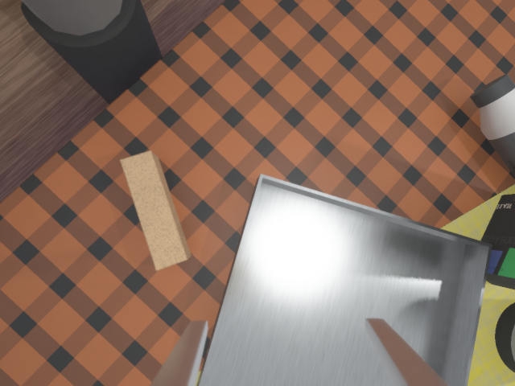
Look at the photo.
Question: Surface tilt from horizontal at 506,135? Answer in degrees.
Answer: 74

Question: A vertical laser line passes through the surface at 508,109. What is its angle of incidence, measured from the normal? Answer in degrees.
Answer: 49

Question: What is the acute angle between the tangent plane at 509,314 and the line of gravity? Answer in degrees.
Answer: 0

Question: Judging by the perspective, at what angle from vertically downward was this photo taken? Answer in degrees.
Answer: 8

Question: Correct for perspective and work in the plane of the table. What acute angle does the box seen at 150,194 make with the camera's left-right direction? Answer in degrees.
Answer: 70

